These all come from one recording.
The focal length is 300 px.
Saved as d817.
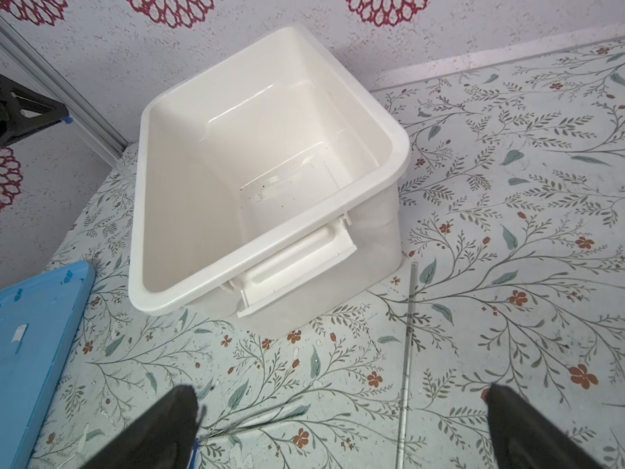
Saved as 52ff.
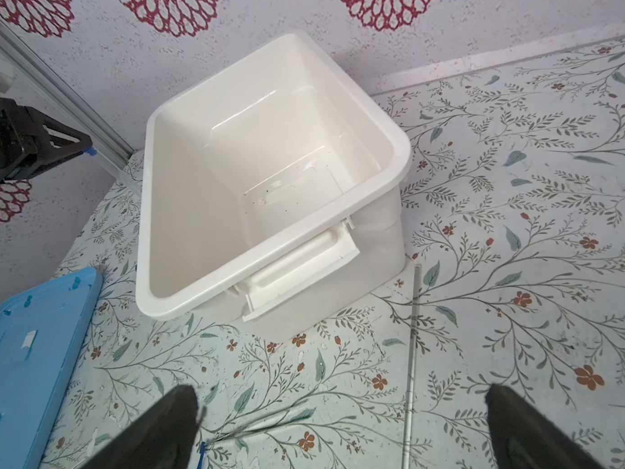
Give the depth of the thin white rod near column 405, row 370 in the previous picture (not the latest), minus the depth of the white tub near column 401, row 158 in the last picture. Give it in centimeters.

8.1 cm

